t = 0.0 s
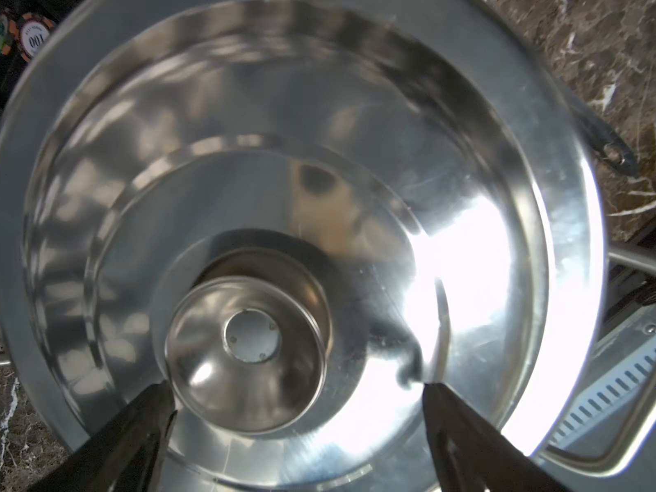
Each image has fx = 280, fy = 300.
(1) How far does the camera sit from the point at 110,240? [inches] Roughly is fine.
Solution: About 4 inches.
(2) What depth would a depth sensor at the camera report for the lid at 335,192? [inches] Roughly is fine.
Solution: About 4 inches.
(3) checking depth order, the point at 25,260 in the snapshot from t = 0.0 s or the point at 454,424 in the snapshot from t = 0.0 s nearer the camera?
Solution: The point at 454,424 in the snapshot from t = 0.0 s.
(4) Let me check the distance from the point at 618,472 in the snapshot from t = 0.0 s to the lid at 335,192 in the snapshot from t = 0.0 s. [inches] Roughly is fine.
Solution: About 6 inches.
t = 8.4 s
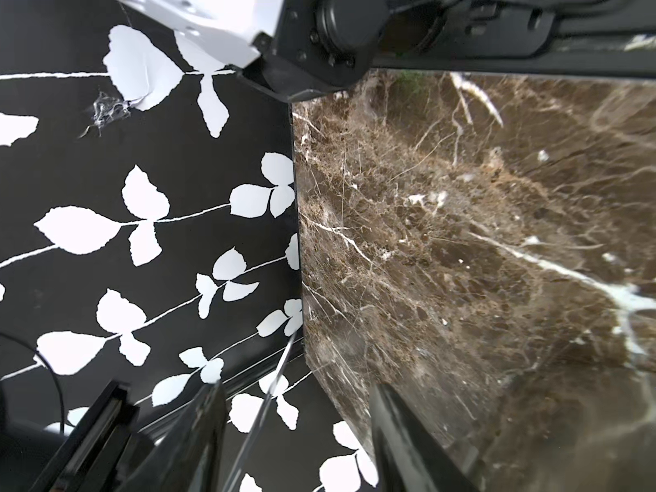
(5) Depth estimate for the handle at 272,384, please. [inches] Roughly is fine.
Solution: About 30 inches.
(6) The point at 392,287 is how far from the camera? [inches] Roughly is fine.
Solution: About 15 inches.
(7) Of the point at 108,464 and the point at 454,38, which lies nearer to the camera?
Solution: The point at 108,464.
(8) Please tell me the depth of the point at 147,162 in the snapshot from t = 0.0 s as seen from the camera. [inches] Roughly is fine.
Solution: About 4 inches.
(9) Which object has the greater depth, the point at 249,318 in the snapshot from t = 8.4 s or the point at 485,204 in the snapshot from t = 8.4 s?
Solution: The point at 249,318 in the snapshot from t = 8.4 s.
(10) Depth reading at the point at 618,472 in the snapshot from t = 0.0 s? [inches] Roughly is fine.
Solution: About 5 inches.
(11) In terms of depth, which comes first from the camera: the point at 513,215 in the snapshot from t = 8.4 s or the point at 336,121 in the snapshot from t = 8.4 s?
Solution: The point at 513,215 in the snapshot from t = 8.4 s.
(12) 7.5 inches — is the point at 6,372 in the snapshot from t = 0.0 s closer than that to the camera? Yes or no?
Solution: No.
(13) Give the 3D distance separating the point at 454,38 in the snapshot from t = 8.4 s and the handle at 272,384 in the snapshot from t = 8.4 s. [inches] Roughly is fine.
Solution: About 31 inches.
